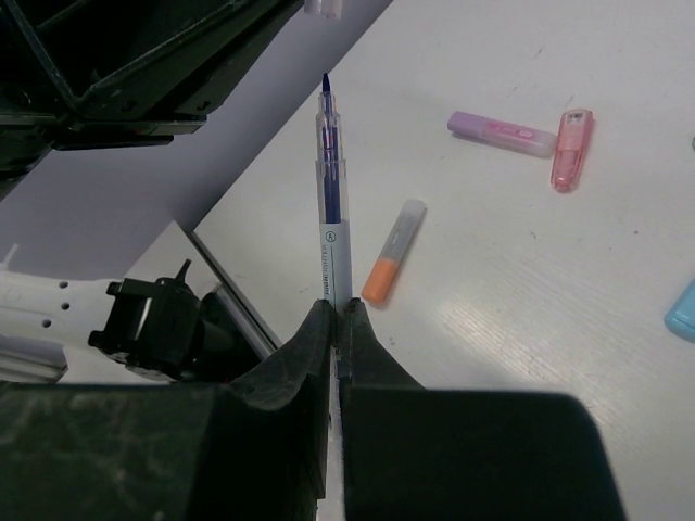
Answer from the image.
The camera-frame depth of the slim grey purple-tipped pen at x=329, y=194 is 13.8 centimeters.
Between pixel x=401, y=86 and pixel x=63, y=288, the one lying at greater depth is pixel x=401, y=86.
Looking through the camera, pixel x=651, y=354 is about 29.4 centimeters away.
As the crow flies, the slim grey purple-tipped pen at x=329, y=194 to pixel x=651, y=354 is 27.9 centimeters.
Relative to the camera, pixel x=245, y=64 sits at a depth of 13.6 centimeters.
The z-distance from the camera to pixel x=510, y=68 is 47.8 centimeters.
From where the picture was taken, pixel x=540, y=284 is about 35.4 centimeters away.
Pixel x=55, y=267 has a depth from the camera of 60.8 centimeters.
